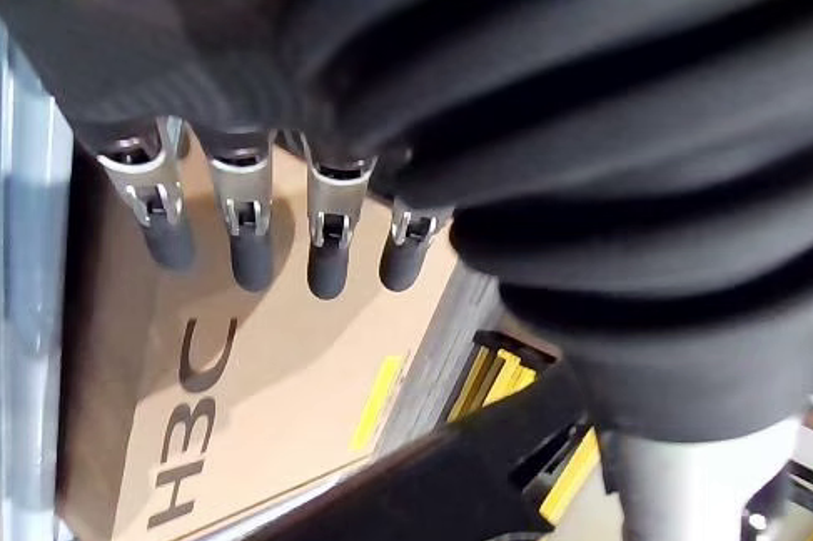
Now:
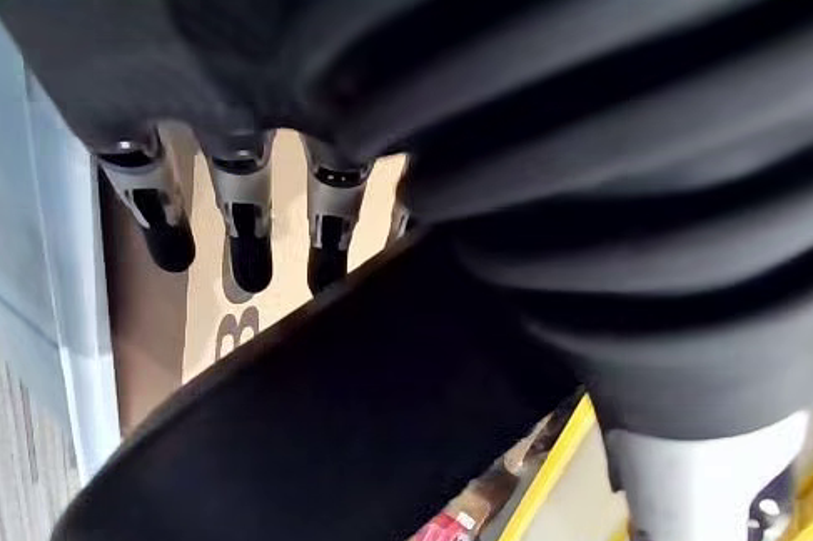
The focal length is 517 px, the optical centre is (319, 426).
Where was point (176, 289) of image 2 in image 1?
[131, 368]
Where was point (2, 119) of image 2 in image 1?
out of view
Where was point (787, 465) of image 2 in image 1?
on the gripper
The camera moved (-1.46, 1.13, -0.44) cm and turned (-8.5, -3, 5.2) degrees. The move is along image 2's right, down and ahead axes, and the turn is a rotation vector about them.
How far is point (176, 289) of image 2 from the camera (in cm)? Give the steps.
Same point in image 1: (131, 368)
Lens distortion: small
Without the rotation = (131, 368) rotated by (8.5, 3, -5.2) degrees = (149, 307)
Parallax in x = 149 - 176 = -27 px
Pixels from centre = 149 - 319 = -170 px
Depth = (focal length * move right - pixels from centre * move ahead) / parallax = (517 * (-1.46) - (-170) * (-0.44)) / (-27) = (-754.82 - 74.8) / (-27) = -829.62 / (-27) = 30.7 cm
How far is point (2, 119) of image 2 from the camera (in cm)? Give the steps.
Same point in image 1: out of view, so can't triangulate
Estimated depth ≈ 34.0 cm
